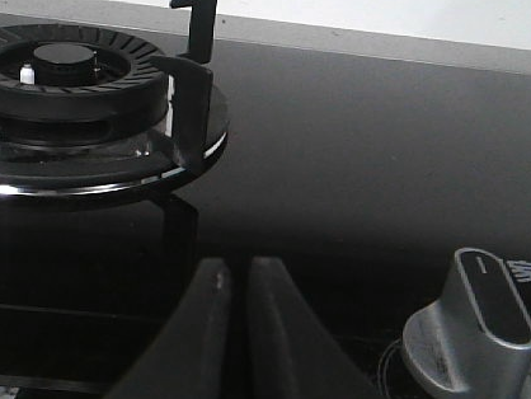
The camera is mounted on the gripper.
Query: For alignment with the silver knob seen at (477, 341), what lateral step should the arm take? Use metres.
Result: right: 0.068
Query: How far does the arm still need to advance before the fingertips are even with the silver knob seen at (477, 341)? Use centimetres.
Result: 4.9
